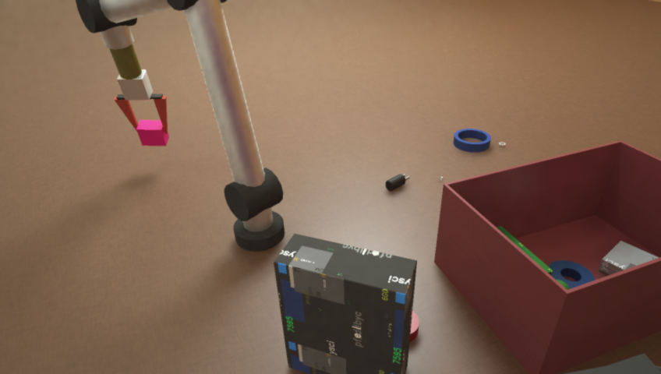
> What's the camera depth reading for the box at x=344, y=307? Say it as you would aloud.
Fifty-two centimetres
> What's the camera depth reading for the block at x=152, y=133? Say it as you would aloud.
One hundred six centimetres
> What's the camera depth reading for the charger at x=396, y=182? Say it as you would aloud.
One hundred centimetres
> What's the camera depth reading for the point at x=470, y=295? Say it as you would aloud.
Seventy-one centimetres
